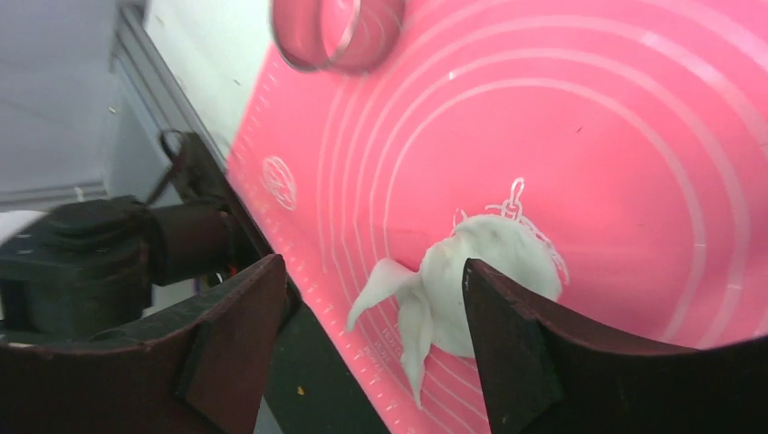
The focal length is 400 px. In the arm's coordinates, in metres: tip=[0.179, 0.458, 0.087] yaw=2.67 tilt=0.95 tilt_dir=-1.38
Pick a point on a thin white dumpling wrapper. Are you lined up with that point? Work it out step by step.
Thin white dumpling wrapper: pixel (492, 239)
Spot straight below the gripper: (457, 235)
Gap right in the image ≈ 0.018 m
Gap up in the image ≈ 0.000 m
Image right, in the arm's axes = (cos(yaw), sin(yaw)) = (cos(2.67), sin(2.67)) = (-0.891, 0.454)
Image up, in the arm's axes = (-sin(yaw), cos(yaw)) = (-0.454, -0.891)
Move = gap right × image right + gap up × image up = 0.018 × (-0.891, 0.454) + 0.000 × (-0.454, -0.891) = (-0.016, 0.008) m
Goal = tip + move = (0.179, 0.458) + (-0.016, 0.008) = (0.163, 0.466) m
Length of the move = √((-0.016)² + 0.008²) = 0.018 m
Lined up (within 0.02 m)? 0.018 < 0.02, so yes
